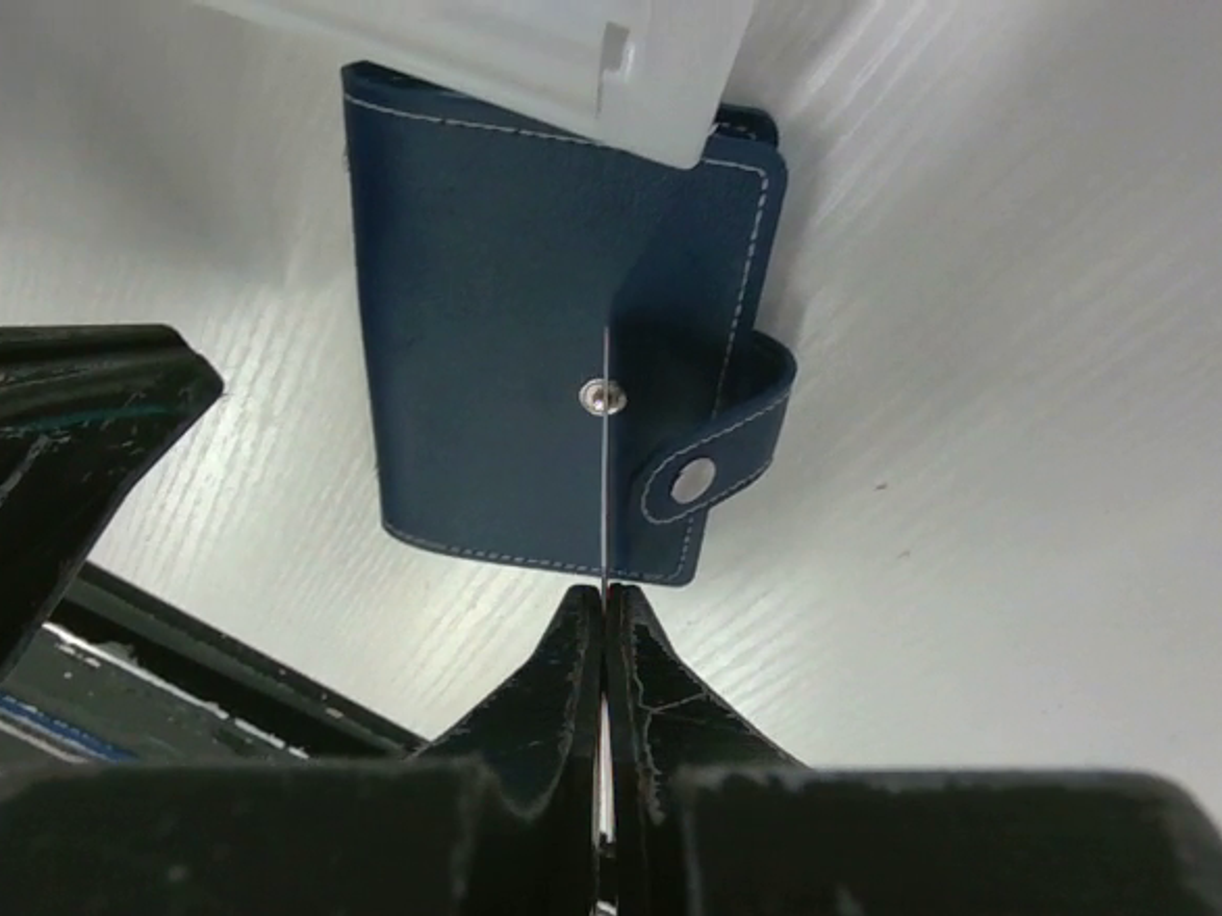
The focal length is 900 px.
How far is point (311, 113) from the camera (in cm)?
17.0
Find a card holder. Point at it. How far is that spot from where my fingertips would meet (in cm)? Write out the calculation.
Where the fingertips would meet: at (604, 604), depth ~ 15.0 cm
Card holder: at (548, 244), depth ~ 15.8 cm
Forward = object depth - fingertip depth = 15.8 - 15.0 = 0.8 cm
Right of the fingertips ~ -1.0 cm
Down from the fingertips ~ -6.2 cm
Straight-line distance = sqrt(forward**2 + right**2 + down**2) = sqrt(0.8**2 + (-1.0)**2 + (-6.2)**2) = 6.3 cm
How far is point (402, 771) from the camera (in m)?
0.04
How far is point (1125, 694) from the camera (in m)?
0.23
